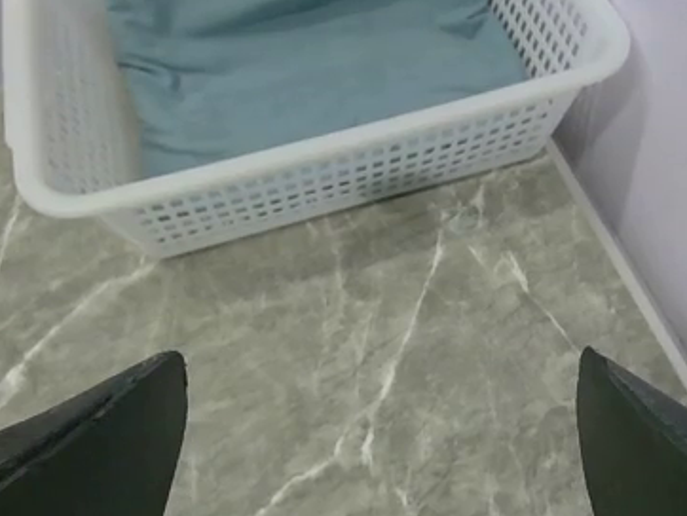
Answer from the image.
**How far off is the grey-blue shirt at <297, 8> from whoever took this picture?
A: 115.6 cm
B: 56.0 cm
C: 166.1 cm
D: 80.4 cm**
B

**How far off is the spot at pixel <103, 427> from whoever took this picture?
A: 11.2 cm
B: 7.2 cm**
A

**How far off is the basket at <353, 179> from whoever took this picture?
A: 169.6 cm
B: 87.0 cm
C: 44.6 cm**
C

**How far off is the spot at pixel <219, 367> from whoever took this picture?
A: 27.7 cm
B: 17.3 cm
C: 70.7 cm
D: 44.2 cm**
D

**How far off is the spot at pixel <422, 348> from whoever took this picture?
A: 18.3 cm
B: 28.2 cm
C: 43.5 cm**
C

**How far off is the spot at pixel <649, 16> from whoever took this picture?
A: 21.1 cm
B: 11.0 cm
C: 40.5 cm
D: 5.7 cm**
C

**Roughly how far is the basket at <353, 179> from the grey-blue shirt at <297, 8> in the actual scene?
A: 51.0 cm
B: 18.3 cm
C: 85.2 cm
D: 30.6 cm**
B

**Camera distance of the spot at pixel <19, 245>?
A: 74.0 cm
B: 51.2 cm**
B

